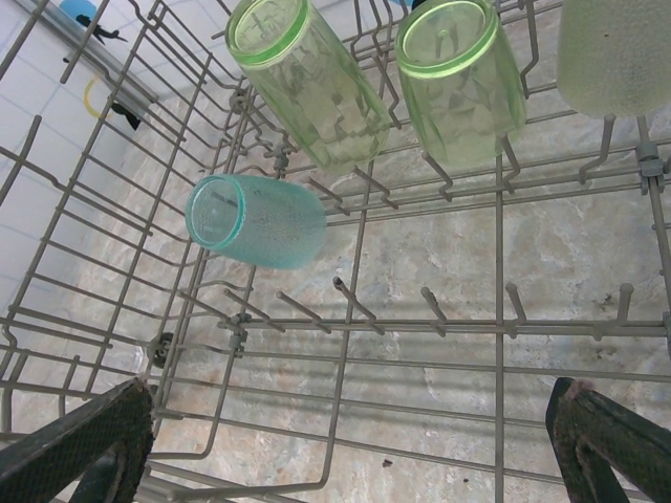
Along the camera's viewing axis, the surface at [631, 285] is 25 centimetres out.
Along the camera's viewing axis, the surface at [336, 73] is 29 centimetres out.
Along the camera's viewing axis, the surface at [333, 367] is 34 centimetres out.
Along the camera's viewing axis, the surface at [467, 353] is 29 centimetres out.
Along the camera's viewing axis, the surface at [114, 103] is 76 centimetres out.
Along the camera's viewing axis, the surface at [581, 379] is 25 centimetres out.
